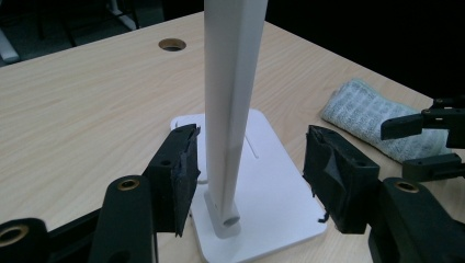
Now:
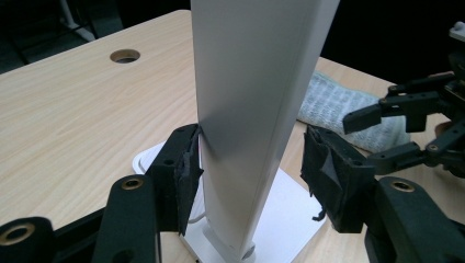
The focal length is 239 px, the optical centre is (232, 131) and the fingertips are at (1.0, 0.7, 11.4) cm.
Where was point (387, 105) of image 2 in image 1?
[431, 117]
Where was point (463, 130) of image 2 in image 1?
out of view
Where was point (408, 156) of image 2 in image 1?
[447, 166]
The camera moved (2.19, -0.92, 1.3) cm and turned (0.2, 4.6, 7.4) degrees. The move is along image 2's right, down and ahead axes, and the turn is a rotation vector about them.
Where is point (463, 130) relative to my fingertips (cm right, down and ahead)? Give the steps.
Same point in image 1: out of view, so can't triangulate
Estimated depth ≈ 19.1 cm
Right of the camera = (x − centre x) × depth ÷ focal length = (463 − 232) × 19.1 ÷ 239 = 18.5 cm
Down from the camera = (y − centre y) × depth ÷ focal length = (130 − 131) × 19.1 ÷ 239 = -0.1 cm
Offset = (right, down, depth) − fingertips = (18.5, -0.1, 19.1) − (1.0, 0.7, 11.4) = (17.5, -0.8, 7.7) cm
Between the fingers? no
